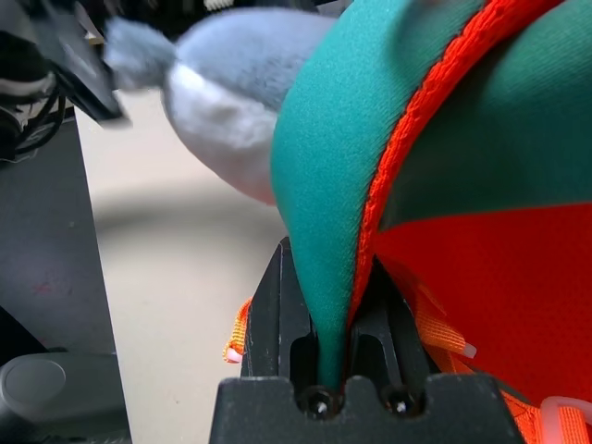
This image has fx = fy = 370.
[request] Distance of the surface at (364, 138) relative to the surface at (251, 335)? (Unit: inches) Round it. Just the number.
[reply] 2
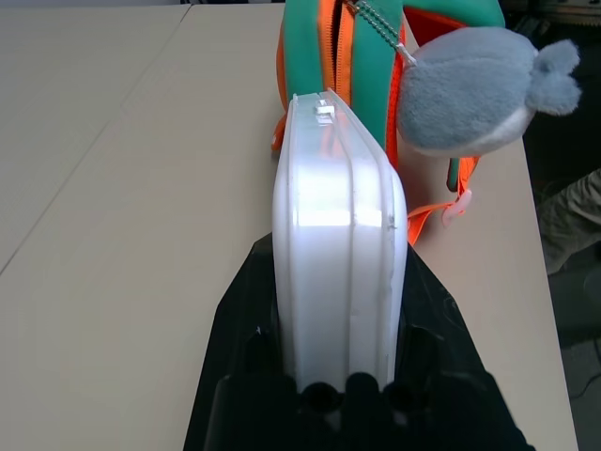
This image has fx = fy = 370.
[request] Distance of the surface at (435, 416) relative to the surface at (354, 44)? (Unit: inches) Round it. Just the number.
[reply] 9
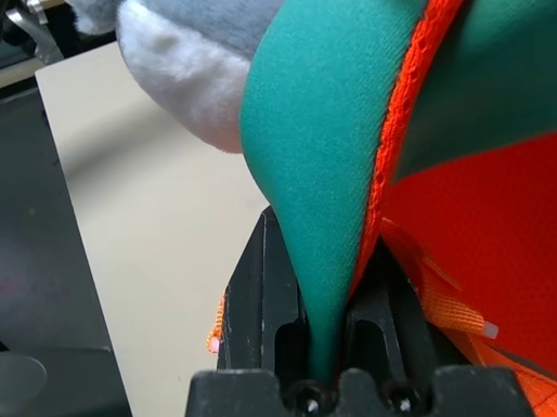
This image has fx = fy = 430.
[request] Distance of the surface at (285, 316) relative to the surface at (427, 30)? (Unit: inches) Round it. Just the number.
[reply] 2
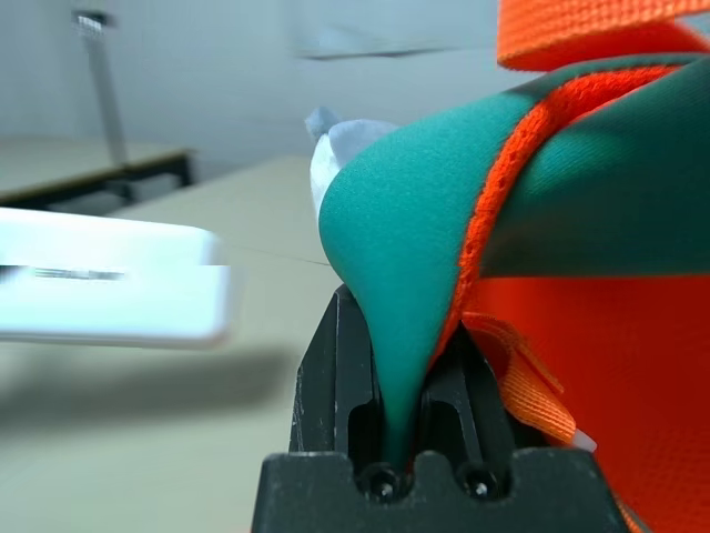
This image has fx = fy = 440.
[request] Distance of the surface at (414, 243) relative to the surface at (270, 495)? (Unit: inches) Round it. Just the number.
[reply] 2
